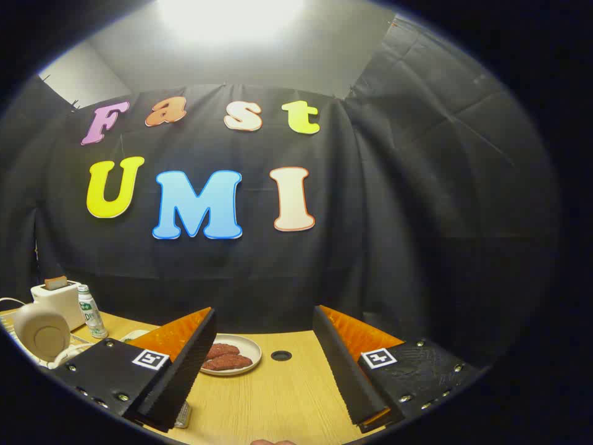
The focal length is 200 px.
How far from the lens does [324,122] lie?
90.9cm

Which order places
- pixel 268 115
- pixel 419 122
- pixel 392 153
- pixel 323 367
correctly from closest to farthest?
pixel 323 367 → pixel 419 122 → pixel 392 153 → pixel 268 115

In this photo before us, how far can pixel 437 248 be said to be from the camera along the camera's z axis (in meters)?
0.511

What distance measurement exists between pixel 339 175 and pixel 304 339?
2.453 feet

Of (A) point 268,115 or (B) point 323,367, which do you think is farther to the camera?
(A) point 268,115

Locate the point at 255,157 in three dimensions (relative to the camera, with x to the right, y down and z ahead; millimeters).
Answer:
(-161, -305, 778)

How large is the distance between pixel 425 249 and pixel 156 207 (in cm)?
95.5

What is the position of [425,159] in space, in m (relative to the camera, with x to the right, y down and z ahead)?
(0.443, -0.244, 0.545)

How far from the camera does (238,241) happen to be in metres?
0.714

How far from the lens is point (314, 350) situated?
45.0 centimetres

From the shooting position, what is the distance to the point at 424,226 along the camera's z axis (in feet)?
1.848

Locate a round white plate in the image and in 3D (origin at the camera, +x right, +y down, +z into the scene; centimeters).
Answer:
(248, 348), at (-11.8, 39.1, 43.3)

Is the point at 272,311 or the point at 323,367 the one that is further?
the point at 272,311

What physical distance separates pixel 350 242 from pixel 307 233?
0.614 ft

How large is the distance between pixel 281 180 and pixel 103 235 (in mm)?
792

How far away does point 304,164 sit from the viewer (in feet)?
2.767

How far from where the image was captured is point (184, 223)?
0.657 meters

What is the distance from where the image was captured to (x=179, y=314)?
0.598 meters
